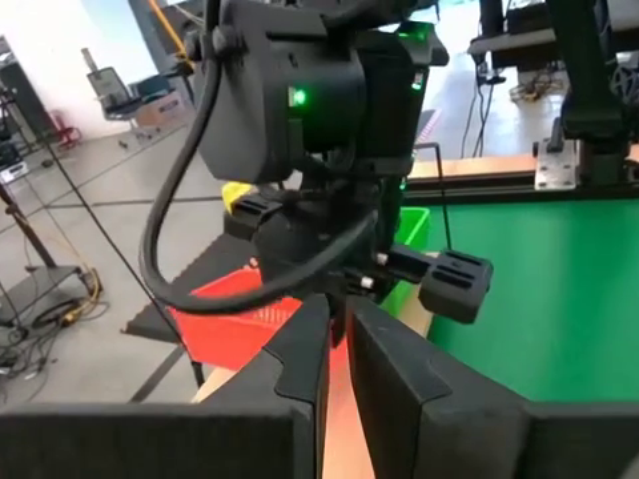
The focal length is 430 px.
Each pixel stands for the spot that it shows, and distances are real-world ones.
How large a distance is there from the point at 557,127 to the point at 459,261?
57.6 centimetres

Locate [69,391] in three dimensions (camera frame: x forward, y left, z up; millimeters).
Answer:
(2000, 1210, -739)

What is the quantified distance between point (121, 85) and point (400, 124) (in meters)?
6.104

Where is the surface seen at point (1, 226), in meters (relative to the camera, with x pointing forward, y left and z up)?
(3.892, 3.013, 0.121)

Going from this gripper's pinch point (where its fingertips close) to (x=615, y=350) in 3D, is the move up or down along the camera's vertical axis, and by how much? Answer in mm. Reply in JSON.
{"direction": "down", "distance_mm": 81}

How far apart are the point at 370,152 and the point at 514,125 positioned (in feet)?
10.673

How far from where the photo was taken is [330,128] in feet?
0.642

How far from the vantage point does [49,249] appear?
3506 millimetres

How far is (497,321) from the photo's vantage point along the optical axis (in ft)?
1.541

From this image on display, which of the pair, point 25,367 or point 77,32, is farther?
point 77,32

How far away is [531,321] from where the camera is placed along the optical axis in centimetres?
45.8

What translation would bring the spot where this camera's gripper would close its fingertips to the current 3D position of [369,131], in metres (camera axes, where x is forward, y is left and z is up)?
(0.112, -0.021, 0.075)

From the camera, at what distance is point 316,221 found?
0.242 metres

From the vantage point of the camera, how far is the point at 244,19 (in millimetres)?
173

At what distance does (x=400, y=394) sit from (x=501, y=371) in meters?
0.396

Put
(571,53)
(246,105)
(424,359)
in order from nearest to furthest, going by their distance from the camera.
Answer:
1. (424,359)
2. (246,105)
3. (571,53)

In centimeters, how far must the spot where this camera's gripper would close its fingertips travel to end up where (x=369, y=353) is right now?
2.8

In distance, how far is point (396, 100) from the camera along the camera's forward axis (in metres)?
0.220

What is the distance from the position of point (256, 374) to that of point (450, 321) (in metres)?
0.454

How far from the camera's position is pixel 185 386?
1.828 m

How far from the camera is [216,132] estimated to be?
0.202 m

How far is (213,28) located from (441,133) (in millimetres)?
3350

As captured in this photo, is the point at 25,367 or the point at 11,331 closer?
the point at 25,367

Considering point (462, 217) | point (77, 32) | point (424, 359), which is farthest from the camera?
point (77, 32)

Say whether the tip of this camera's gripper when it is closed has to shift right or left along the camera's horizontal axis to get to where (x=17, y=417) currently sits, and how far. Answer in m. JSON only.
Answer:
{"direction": "left", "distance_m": 0.029}

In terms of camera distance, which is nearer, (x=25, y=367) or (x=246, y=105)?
(x=246, y=105)

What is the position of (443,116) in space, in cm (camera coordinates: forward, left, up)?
(363.3, -102.6, 102.1)
